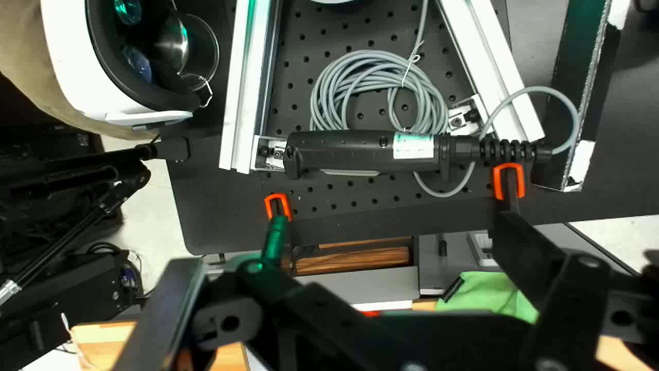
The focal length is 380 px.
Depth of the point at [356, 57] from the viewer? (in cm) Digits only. 41.8
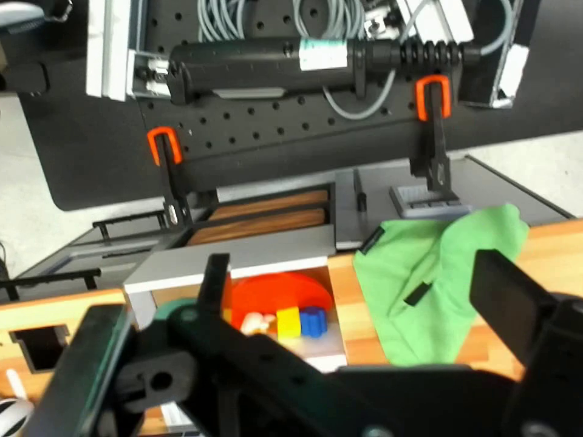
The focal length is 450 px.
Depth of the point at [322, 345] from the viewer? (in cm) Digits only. 73.2
